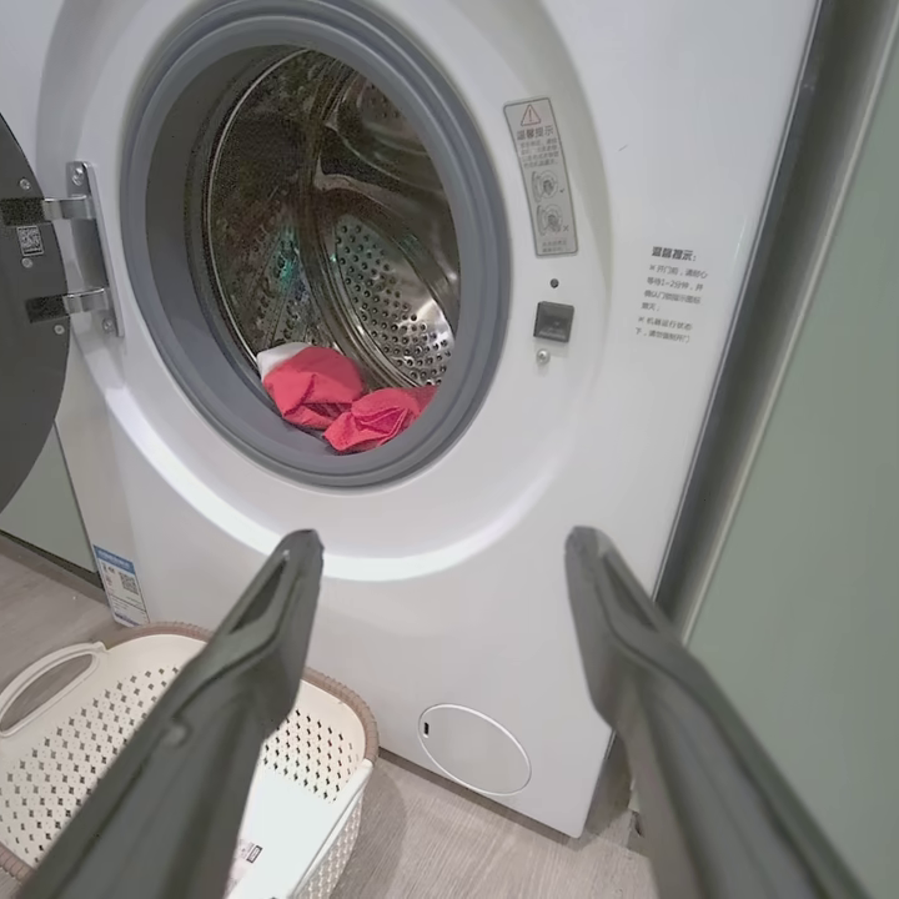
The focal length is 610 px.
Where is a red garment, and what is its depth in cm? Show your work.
Location: (386, 410)
Edges: (333, 447), (419, 387)
Size in the image = √((419 − 333)² + (447 − 387)²) = 105 px
Physical size ≈ 9.7 cm
Depth = focal length × physical size ÷ size in the image = 610 × 9.7 ÷ 105 = 56.4 cm
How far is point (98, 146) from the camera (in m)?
0.48
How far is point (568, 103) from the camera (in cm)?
32.7
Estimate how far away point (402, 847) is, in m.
0.60
